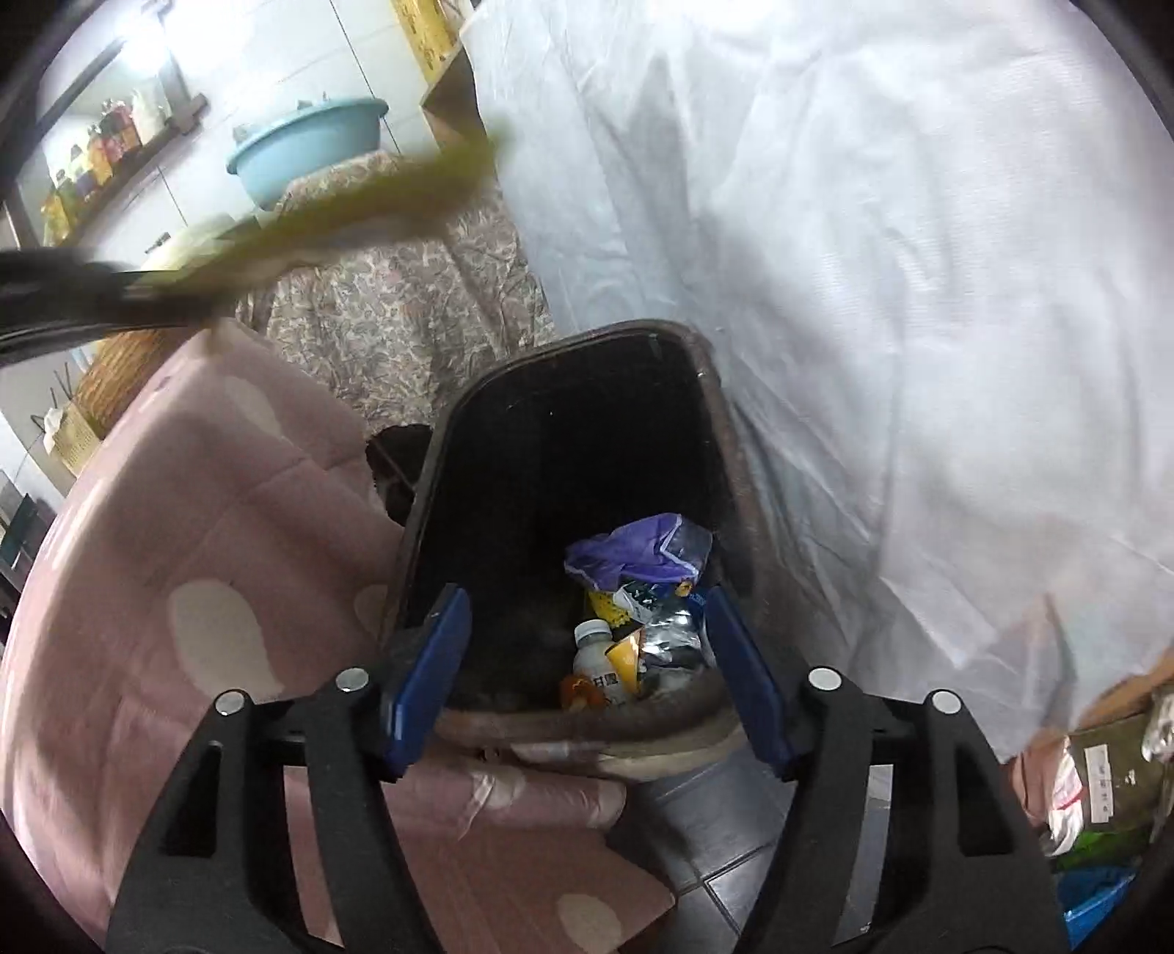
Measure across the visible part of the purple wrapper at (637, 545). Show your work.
True span: about 6.0 cm
Endpoints: (636, 521), (641, 582)
Apparent span = sqrt((641 - 636)^2 + (582 - 521)^2) = 61 px
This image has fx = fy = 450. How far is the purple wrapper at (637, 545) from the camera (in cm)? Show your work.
Depth = focal length * true span / apparent span = 450 * 6.0 / 61 = 44.3 cm
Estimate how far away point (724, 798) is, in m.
0.504
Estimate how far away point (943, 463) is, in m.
0.116
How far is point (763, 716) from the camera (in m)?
0.070
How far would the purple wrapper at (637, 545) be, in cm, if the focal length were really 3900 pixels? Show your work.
Depth = focal length * true span / apparent span = 3900 * 6.0 / 61 = 383.6 cm
